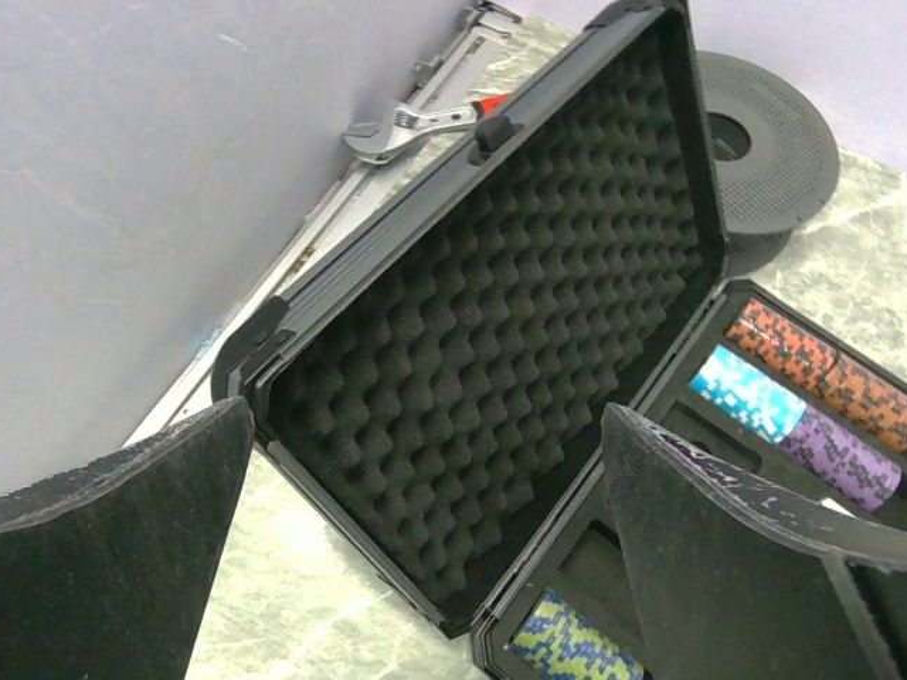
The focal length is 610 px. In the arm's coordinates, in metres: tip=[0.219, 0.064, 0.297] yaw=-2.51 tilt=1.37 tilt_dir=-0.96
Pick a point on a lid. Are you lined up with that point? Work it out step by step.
Lid: pixel (440, 395)
Where the gripper would land, going straight down: (401, 544)
Gap right in the image ≈ 0.016 m
Gap up in the image ≈ 0.070 m
Image right, in the arm's axes = (cos(yaw), sin(yaw)) = (cos(-2.51), sin(-2.51)) = (-0.807, -0.590)
Image up, in the arm's axes = (-sin(yaw), cos(yaw)) = (0.590, -0.807)
Move = gap right × image right + gap up × image up = 0.016 × (-0.807, -0.590) + 0.070 × (0.590, -0.807) = (0.028, -0.066) m
Goal = tip + move = (0.219, 0.064) + (0.028, -0.066) = (0.247, -0.002) m
Length of the move = √(0.028² + (-0.066)²) = 0.072 m
Lined up (within 0.02 m)? 0.072 ≥ 0.02, so no
